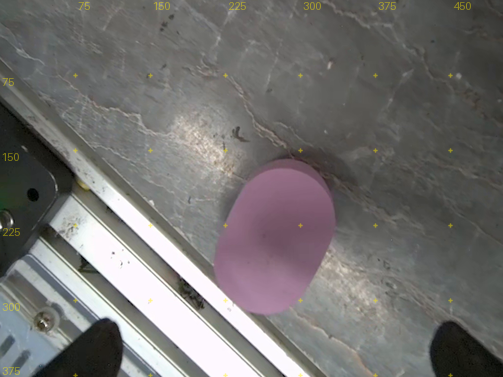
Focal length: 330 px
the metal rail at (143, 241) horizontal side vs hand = left
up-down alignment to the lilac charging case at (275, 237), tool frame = up 0.1 cm
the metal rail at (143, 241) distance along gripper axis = 6.6 cm
